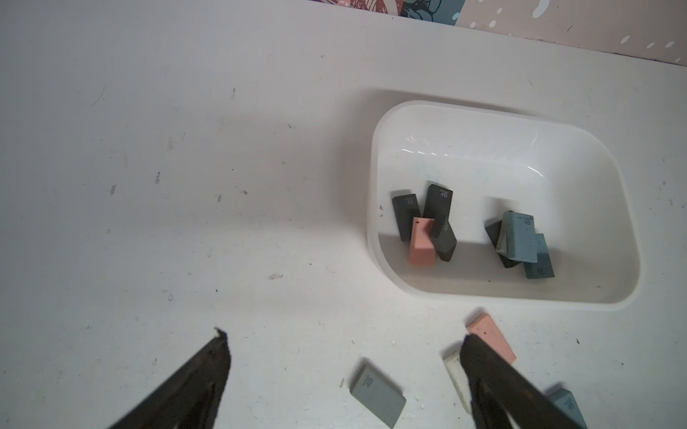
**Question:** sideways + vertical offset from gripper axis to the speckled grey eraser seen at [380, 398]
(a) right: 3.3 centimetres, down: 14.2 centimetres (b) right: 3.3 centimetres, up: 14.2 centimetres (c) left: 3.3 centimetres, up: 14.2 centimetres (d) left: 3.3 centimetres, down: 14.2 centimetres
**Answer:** (a)

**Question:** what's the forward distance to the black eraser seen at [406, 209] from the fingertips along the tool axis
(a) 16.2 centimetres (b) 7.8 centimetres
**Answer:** (a)

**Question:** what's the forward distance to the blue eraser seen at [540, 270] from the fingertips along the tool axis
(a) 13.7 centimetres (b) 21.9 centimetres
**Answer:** (a)

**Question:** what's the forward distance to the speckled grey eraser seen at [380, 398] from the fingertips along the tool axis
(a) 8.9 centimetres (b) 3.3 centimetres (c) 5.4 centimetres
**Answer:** (c)

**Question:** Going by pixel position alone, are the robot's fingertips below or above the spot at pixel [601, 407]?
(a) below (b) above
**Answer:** (b)

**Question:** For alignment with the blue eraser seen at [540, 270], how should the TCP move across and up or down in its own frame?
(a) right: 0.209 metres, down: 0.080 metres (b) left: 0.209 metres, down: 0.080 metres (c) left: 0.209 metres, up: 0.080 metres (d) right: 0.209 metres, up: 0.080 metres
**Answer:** (a)

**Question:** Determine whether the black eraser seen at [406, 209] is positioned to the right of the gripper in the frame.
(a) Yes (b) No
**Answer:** (a)

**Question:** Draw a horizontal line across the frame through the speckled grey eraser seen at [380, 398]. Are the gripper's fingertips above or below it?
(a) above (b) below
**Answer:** (a)

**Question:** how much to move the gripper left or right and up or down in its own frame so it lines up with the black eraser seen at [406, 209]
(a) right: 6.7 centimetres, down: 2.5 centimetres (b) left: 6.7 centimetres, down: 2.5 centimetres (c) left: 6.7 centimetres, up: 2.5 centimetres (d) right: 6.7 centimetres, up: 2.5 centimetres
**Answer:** (a)

